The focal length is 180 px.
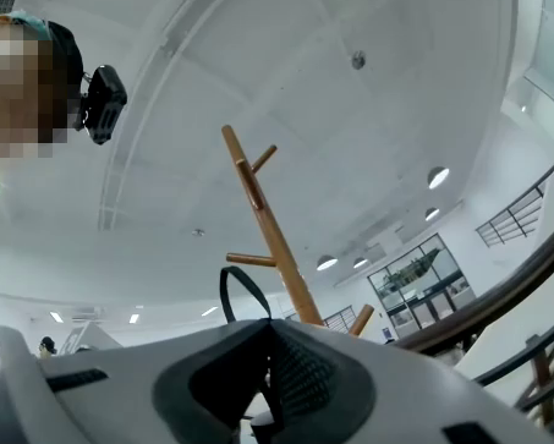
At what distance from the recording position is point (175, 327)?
407.2 cm

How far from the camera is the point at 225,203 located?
10.679ft

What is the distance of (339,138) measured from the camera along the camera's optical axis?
9.645ft

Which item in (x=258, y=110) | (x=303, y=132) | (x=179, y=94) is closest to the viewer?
(x=179, y=94)

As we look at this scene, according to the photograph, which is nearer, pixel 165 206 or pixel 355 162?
pixel 165 206

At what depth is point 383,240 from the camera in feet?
17.759

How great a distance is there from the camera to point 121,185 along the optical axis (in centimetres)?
203.1

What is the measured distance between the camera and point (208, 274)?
135.93 inches

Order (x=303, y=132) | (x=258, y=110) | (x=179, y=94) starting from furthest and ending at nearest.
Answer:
(x=303, y=132)
(x=258, y=110)
(x=179, y=94)

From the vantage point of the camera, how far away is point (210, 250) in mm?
3627

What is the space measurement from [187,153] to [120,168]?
2.947ft

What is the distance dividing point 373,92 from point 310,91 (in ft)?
3.486

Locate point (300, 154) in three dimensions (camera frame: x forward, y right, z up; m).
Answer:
(3.025, 0.395, 1.140)

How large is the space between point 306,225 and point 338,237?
154.9 cm

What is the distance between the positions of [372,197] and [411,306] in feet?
14.092

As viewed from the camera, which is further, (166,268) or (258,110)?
(166,268)

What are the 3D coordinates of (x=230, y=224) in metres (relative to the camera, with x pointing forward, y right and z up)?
(3.730, -0.957, -0.049)

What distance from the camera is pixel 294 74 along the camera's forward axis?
1.928 metres

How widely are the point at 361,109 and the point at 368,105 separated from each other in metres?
0.140

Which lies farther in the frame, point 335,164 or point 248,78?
point 335,164

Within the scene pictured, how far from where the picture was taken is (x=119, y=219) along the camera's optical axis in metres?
2.420

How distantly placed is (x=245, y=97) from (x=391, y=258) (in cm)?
684.6

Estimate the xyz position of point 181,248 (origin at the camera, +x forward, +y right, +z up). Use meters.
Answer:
(3.237, -1.807, -0.505)
